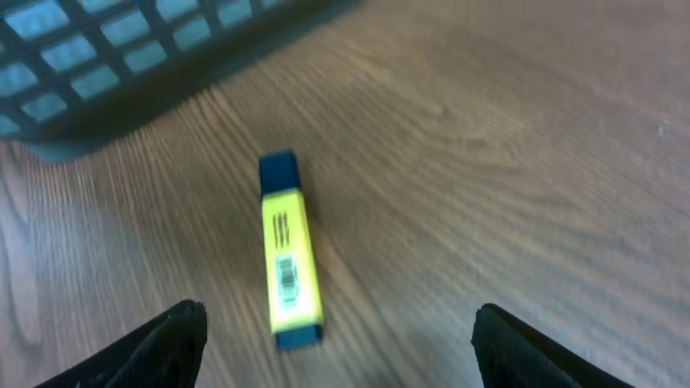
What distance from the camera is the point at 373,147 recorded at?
0.24 meters

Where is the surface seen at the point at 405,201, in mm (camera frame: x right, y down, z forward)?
(38, 5, 211)

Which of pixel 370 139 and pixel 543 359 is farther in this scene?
pixel 370 139

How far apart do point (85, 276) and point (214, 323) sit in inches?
3.68

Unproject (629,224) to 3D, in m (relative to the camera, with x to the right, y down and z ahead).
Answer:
(0.153, 0.017, 0.184)

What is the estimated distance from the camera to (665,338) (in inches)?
6.05

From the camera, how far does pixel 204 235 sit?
215 mm

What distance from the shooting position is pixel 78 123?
0.798ft

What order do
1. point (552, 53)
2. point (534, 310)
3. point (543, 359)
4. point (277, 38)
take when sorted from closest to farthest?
point (543, 359) → point (534, 310) → point (552, 53) → point (277, 38)

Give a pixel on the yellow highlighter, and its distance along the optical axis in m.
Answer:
(289, 265), 0.179 m

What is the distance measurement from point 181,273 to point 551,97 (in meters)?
0.27

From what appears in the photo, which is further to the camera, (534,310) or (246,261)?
(246,261)

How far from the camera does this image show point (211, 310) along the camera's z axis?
0.616 feet

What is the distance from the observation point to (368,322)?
0.17 metres

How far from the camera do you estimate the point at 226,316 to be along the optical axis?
0.608ft

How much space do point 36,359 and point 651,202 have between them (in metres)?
0.34

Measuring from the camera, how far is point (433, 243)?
193 mm

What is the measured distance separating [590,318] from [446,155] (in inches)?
4.53
